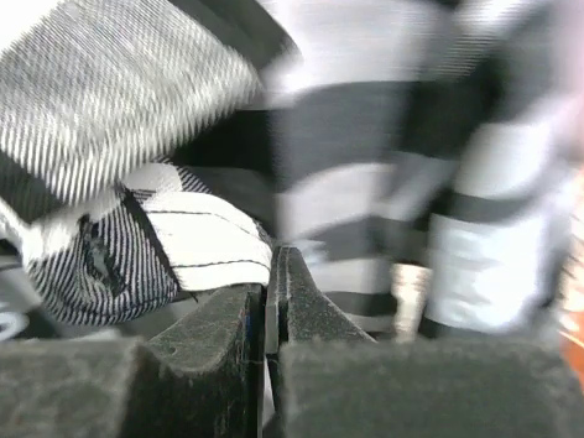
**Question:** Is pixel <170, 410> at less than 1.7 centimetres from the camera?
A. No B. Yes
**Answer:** A. No

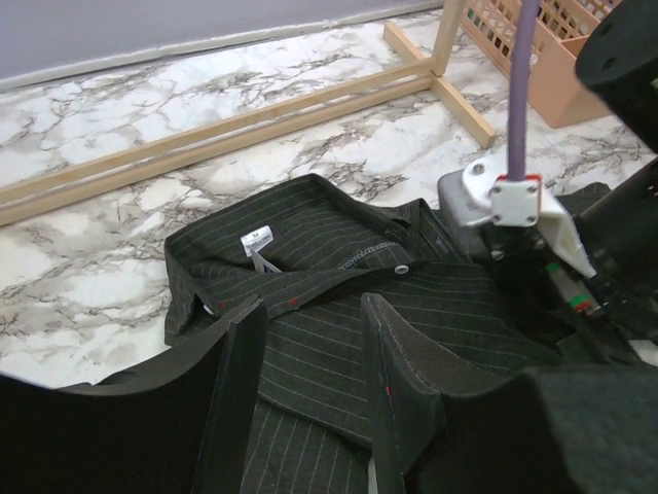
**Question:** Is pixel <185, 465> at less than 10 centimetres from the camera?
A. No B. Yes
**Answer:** B. Yes

